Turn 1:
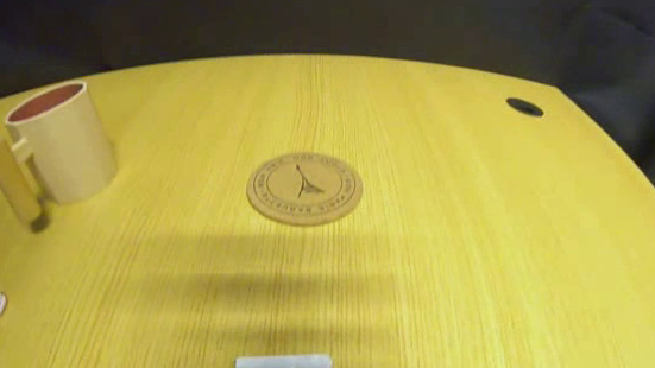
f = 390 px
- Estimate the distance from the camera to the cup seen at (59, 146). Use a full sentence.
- The cup seen at (59, 146) sits 10.2in from the camera.
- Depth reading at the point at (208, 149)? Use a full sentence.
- From the lens, the point at (208, 149) is about 14.0in away.
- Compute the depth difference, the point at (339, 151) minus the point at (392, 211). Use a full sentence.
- The point at (339, 151) is farther from the camera than the point at (392, 211) by 2.6in.
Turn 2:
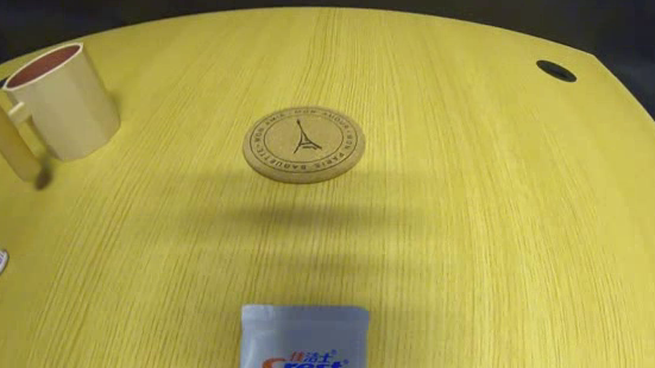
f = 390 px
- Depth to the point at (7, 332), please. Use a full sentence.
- The depth at the point at (7, 332) is 7.0in.
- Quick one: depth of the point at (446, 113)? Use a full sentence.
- The distance between the lens and the point at (446, 113) is 12.8in.
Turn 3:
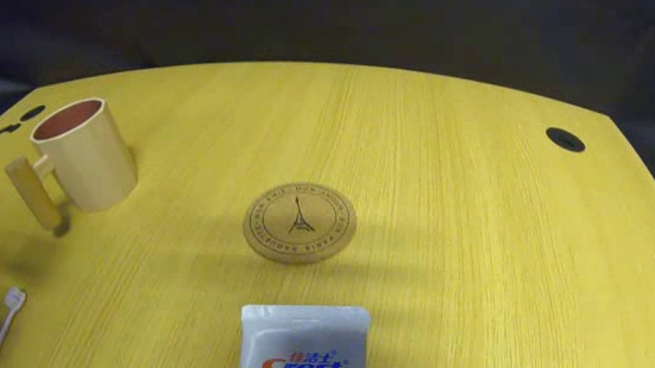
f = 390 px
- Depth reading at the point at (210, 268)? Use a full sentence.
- The camera sees the point at (210, 268) at a depth of 10.7in.
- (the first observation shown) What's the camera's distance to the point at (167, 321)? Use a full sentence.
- The z-distance from the camera to the point at (167, 321) is 7.9in.
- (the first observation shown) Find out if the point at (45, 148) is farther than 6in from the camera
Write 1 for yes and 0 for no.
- 1
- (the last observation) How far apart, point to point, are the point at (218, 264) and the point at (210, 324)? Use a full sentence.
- Taking depth into account, the point at (218, 264) and the point at (210, 324) are 2.3in apart.
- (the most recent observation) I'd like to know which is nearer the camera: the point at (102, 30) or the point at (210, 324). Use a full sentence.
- Of the point at (210, 324) and the point at (102, 30), the one nearer the lens is the point at (210, 324).
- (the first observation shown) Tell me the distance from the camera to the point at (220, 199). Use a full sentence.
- The point at (220, 199) has a depth from the camera of 11.5in.
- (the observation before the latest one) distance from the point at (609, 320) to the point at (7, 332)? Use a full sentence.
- A string stretched from the point at (609, 320) to the point at (7, 332) would measure 16.2in.
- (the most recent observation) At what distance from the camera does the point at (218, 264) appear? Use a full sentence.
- The point at (218, 264) appears at a camera distance of 10.8in.
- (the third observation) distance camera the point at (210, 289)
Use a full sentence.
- The depth of the point at (210, 289) is 10.1in.
